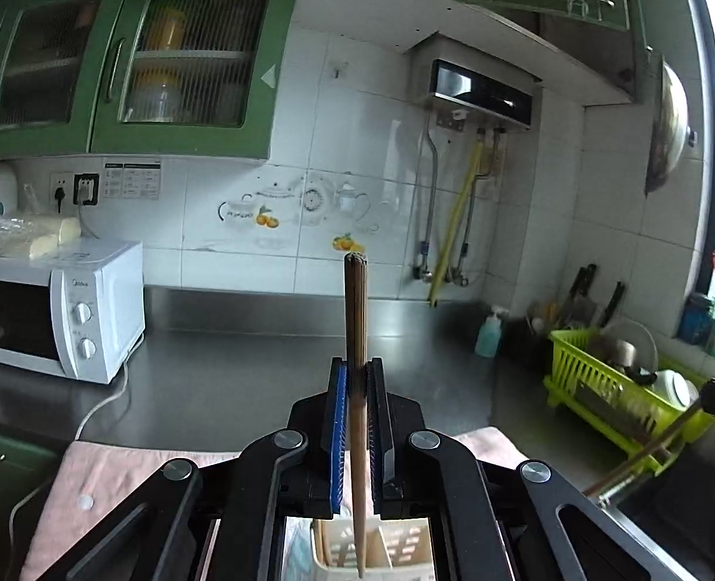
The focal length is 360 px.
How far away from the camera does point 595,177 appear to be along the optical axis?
96.3 cm

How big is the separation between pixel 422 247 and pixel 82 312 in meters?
0.933

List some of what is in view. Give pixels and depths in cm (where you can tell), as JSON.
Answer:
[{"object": "white microwave", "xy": [52, 309], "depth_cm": 50.1}, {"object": "dark brown chopstick", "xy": [355, 309], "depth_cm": 12.1}, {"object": "sink", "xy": [705, 530]}, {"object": "pink cloth", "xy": [122, 477], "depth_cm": 38.9}]

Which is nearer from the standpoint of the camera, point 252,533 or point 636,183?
point 252,533

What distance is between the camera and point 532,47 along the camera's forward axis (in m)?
0.655

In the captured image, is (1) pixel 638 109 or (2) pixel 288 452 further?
(1) pixel 638 109

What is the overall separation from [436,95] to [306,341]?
75.5cm

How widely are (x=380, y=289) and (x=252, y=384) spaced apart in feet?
1.704

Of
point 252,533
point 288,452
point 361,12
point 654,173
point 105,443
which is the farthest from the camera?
point 361,12

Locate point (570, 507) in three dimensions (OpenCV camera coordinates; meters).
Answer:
(0.042, 0.044, 0.052)

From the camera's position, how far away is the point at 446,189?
42.06 inches

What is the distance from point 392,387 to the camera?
2.728 feet

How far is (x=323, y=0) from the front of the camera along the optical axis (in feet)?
2.036

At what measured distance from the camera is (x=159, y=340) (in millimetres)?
856

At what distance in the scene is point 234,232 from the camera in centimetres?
93.6

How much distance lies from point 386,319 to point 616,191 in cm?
86.0

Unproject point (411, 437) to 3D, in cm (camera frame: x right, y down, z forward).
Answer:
(1.2, 3.4, 7.8)

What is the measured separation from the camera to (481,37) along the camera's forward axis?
0.682m
